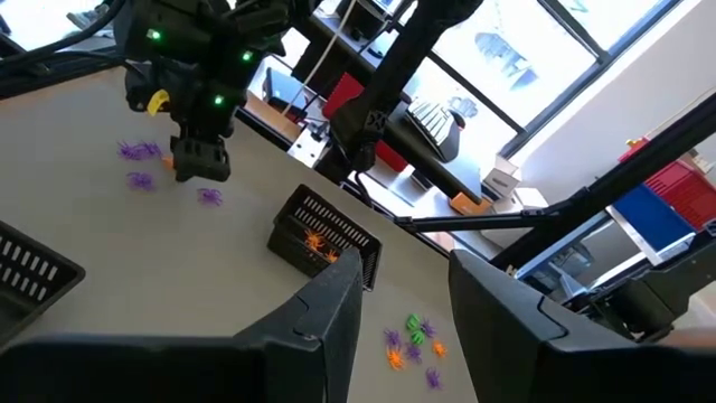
Along the viewing direction, how far away is pixel (x=568, y=131) in cm? Reply in plain English.

Roughly 308 cm.

How far from the camera would you say pixel (x=18, y=353) is in cm? Reply in plain English.

4 cm.

Check whether pixel (x=9, y=214) lies at a greater depth than pixel (x=554, y=177). True or false?

False

From where this photo was taken, how far away is pixel (x=686, y=34) in cm? Reply in plain English.

258 cm from the camera.

Compute the norm of the vector from pixel (x=568, y=131) to pixel (x=593, y=286). (in cm) Reply in plain English.

Somewhere around 131 cm.

How far does pixel (x=18, y=353) sit from pixel (x=554, y=177) in cm? Reply in plain English.

Looks like 365 cm.

Could you estimate how far pixel (x=593, y=286) is from the camera in cm? Reply in plain English.

Maybe 296 cm.

